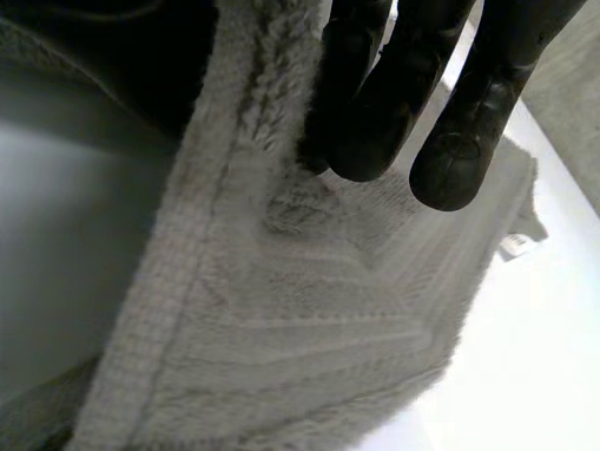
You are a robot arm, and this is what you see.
1. whether the point at column 577, row 270 is farther from the viewer than the point at column 594, row 175
Reply YES or NO.
NO
2. Tell me the distance from the camera to the point at column 564, row 96. Round it. Tell me briefly.
24 inches, roughly.
3. Which of these two is further from the camera: the point at column 597, row 340, the point at column 585, row 135? Answer in a sentence.
It would be the point at column 585, row 135.
4. camera to the point at column 598, row 207 distance pls
Round it. Tell me briefly.
About 23 inches.
5. Quick one: depth of the point at column 587, row 130? Round it. Tell me briefly.
Depth: 23 inches.
